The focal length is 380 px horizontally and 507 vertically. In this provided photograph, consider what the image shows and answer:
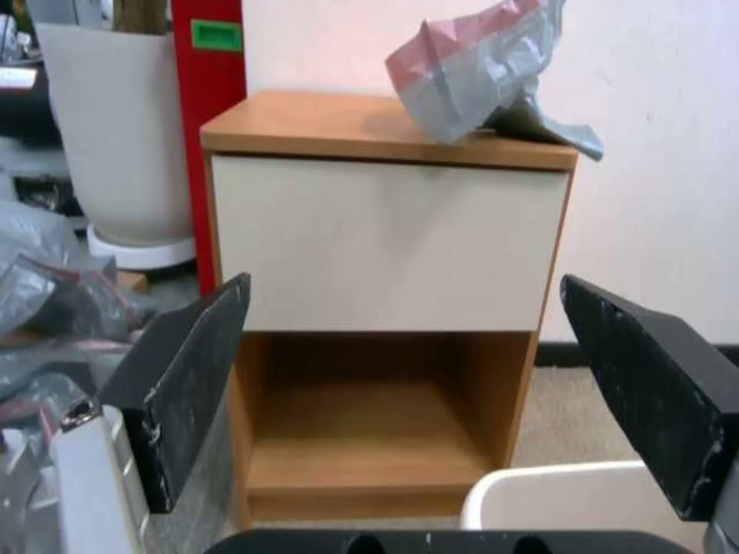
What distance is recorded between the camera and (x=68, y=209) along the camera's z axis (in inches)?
47.69

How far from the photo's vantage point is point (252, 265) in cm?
39.3

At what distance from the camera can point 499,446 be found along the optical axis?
0.554 meters

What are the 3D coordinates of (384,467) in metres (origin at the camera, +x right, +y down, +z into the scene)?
(0.026, 0.214, 0.558)

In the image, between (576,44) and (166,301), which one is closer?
(576,44)

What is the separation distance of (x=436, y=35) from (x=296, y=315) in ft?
0.821

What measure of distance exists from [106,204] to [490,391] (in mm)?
955

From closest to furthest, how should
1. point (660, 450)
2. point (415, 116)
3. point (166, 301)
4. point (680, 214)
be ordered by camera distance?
point (660, 450) → point (415, 116) → point (680, 214) → point (166, 301)

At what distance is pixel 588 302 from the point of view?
0.105 m

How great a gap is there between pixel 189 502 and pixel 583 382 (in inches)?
32.72

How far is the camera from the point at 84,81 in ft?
2.726

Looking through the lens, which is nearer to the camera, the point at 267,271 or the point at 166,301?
the point at 267,271

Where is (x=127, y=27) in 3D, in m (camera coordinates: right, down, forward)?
(-0.590, -0.461, 0.918)

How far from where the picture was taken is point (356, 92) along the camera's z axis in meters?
0.670

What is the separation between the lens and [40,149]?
44.64 inches

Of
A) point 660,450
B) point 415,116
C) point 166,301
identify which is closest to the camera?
point 660,450

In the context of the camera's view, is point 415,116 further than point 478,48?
Yes

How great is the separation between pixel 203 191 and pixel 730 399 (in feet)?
2.952

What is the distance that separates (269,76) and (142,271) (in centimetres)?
62.3

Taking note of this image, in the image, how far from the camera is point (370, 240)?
39.3cm

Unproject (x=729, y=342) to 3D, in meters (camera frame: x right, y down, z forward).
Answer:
(0.893, 0.121, 0.909)

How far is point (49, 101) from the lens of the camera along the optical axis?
105.2 centimetres

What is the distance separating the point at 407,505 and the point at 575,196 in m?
0.564
